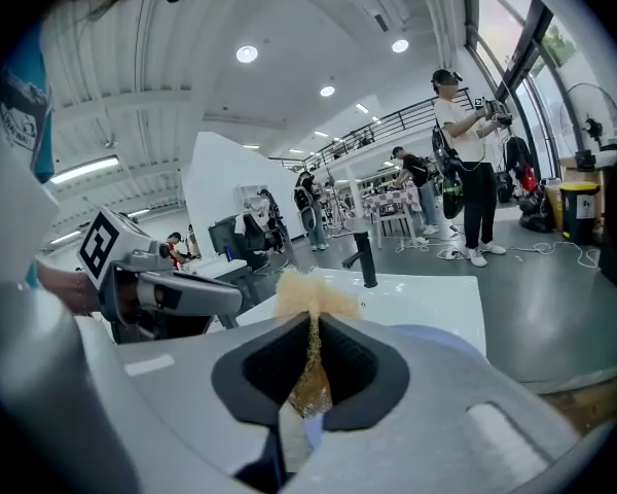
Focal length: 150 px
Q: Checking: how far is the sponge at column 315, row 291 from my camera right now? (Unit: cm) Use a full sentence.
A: The sponge at column 315, row 291 appears at a camera distance of 11.7 cm.
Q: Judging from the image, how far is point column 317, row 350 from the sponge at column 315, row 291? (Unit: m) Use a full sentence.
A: Measured point to point, point column 317, row 350 and the sponge at column 315, row 291 are 0.043 m apart.
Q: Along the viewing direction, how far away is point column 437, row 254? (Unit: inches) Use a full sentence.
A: Relative to the camera, point column 437, row 254 sits at a depth of 52.8 in.
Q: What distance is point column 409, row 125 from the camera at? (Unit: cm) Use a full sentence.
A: The camera sees point column 409, row 125 at a depth of 351.4 cm.
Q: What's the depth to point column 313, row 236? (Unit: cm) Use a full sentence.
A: The estimated depth of point column 313, row 236 from the camera is 299.7 cm.
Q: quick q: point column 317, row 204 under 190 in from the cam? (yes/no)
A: Yes
